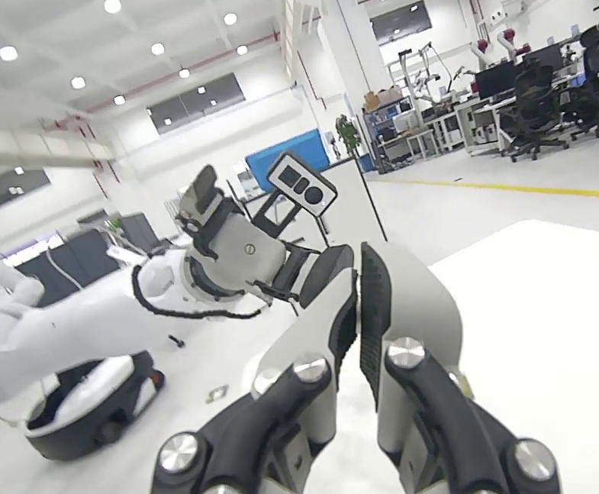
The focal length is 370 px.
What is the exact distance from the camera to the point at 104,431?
2.04 metres

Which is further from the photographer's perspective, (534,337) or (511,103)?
(511,103)

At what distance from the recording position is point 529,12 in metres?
5.17

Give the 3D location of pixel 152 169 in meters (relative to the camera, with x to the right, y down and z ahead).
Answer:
(-2.388, -1.295, 6.361)

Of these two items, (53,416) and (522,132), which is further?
(522,132)

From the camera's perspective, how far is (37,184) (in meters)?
6.01

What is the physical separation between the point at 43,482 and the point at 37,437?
0.888 feet

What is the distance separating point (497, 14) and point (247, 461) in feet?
24.02

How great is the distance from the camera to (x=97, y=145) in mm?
6194

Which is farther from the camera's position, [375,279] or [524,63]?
[524,63]

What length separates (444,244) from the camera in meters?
2.71

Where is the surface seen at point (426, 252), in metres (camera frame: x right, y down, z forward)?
(0.994, 0.028, 2.735)

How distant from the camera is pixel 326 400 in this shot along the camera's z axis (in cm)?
8.5

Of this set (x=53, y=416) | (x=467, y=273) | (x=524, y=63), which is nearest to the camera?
(x=467, y=273)

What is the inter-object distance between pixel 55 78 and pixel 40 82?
18.7 centimetres

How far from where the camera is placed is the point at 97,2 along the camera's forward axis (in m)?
4.04

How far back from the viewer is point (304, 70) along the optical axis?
6194 mm

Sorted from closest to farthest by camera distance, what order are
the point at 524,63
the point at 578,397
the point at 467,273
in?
the point at 578,397 < the point at 467,273 < the point at 524,63

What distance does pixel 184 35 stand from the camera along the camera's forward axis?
17.700 ft

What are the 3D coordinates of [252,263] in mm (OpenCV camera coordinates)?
(-35, 12, 298)

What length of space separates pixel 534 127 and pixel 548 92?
363 mm

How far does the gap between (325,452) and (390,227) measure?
11.779 ft

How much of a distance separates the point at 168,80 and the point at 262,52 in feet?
5.25
